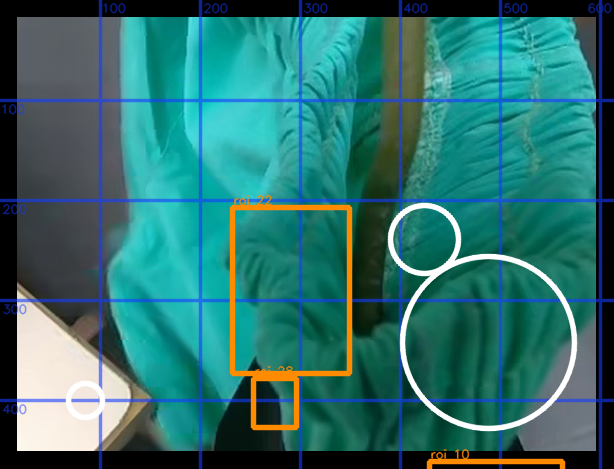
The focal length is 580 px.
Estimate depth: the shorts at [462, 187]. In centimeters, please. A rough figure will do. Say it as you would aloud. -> Eight centimetres
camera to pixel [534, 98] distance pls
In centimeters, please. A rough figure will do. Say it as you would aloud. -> Nine centimetres
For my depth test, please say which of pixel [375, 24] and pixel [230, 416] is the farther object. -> Pixel [375, 24]
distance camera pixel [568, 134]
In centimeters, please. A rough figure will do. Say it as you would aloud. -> Eight centimetres
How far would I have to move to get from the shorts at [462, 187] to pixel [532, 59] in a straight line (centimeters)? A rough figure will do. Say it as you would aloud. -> Three centimetres
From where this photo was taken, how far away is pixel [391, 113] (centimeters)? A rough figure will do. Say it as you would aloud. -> Nine centimetres
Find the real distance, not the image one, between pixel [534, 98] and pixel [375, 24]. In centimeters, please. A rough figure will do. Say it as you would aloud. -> Three centimetres
